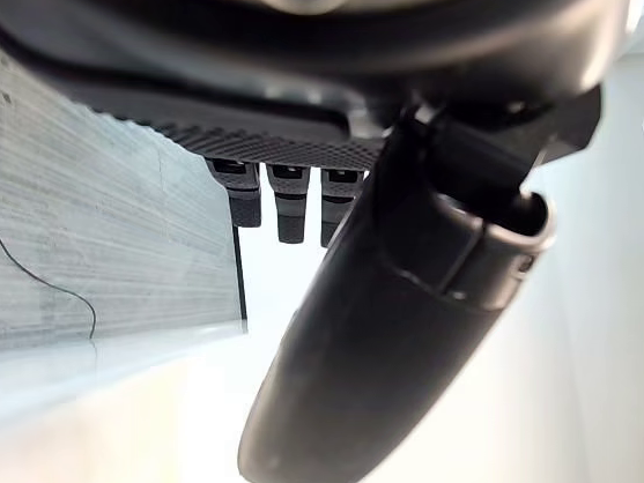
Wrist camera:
closer one? the spot at 352,398 / the spot at 45,413

spot at 352,398

From the spot at 111,457, how far is the spot at 327,432? [meters] A rough figure will do. Leave out the unit.

0.13

Distance of the spot at 338,359 relative to the spot at 45,413? [meters] A rough figure will do. Leave out the unit.

0.13

What depth would a depth sensor at the camera report for the spot at 295,420? [meters] A rough figure will do. Leave out the unit.

0.07

how far between the spot at 69,440 and the spot at 352,398
[meters] A rough figure will do. Leave out the unit.

0.13

How far away does the spot at 69,440 sit from the point where this was shot? [meters] A rough figure will do. Leave out the unit.

0.14

